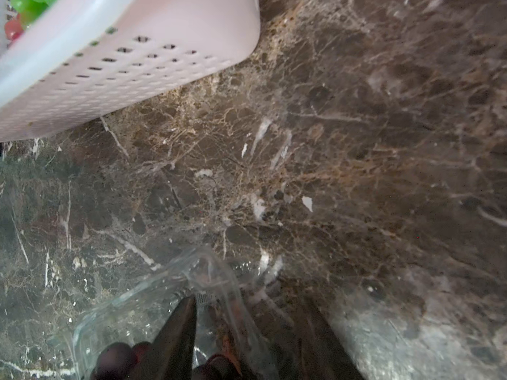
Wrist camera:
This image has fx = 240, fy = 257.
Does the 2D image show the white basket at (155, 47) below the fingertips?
no

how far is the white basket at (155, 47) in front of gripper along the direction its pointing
0.046 m

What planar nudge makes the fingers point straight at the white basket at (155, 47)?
0.036 m to the left, 0.085 m up

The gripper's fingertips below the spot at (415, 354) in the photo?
no

